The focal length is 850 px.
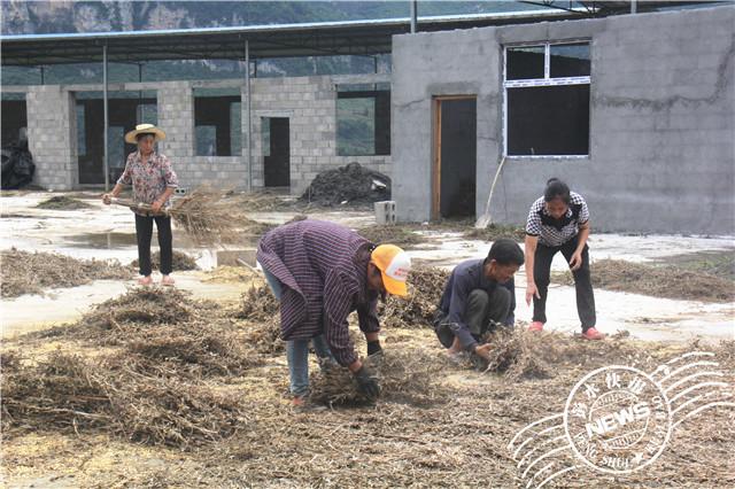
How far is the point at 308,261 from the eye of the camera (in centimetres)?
430

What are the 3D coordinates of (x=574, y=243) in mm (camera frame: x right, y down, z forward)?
(1530, -4, 6273)

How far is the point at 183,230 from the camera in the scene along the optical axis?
27.9ft

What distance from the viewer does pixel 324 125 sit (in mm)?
24453

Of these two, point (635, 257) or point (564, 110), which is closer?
point (635, 257)

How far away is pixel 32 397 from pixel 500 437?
2.32 m

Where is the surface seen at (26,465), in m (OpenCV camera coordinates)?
(-1.48, 0.96, 3.69)

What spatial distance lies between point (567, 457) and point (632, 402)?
2.70 ft

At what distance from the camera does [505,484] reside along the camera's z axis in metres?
3.44

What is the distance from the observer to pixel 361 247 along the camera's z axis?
4203 mm

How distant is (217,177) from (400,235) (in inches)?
541

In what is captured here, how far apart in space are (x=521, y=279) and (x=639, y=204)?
5553mm

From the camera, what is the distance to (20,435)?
4.05m

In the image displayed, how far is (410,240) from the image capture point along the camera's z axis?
12750 millimetres

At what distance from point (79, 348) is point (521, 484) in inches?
139

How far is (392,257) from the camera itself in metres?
4.02

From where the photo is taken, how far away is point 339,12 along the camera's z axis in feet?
191

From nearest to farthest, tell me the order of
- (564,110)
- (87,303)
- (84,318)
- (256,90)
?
1. (84,318)
2. (87,303)
3. (564,110)
4. (256,90)

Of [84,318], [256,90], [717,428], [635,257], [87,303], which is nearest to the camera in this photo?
[717,428]

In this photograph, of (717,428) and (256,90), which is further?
(256,90)

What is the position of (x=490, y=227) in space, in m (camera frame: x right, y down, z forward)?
(2.09, -0.28, 14.36)

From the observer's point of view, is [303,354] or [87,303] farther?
[87,303]

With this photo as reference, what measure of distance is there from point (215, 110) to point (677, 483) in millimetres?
28935
